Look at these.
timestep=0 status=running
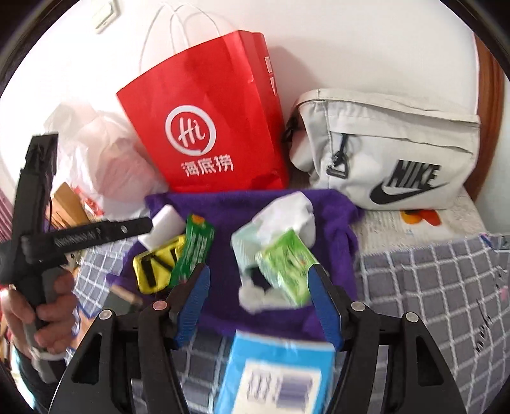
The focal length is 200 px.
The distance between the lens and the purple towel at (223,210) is 339 mm.
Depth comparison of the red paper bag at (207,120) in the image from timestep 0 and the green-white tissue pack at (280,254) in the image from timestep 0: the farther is the red paper bag.
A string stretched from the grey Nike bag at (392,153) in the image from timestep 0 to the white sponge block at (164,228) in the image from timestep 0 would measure 363 mm.
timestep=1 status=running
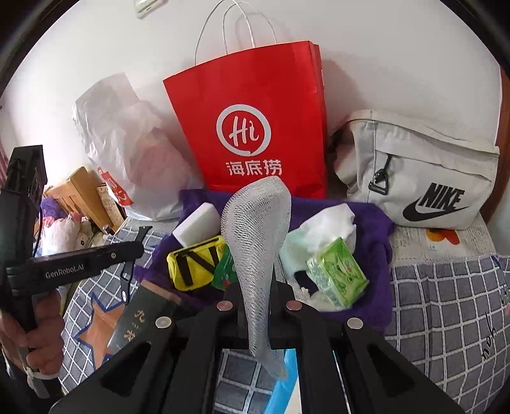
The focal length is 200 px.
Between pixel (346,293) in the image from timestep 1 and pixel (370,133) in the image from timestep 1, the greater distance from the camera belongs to pixel (370,133) in the image from timestep 1.
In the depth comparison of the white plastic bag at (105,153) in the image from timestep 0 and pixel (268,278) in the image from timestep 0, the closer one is pixel (268,278) in the image from timestep 0.
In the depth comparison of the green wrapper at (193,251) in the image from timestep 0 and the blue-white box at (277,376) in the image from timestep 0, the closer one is the blue-white box.
